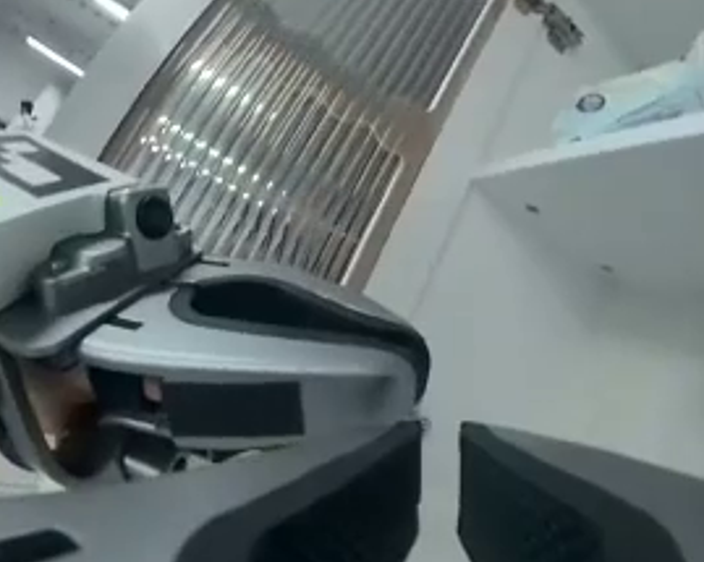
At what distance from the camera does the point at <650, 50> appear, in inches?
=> About 14.7 inches.
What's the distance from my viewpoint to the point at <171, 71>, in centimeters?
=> Looks like 25.8 centimeters.
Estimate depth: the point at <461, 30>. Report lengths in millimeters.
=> That's 320 millimeters.
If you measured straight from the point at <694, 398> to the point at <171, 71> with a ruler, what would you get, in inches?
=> Estimated: 20.4 inches.
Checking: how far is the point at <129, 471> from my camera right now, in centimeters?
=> Maybe 14.8 centimeters.
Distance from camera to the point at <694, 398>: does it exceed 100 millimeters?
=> Yes
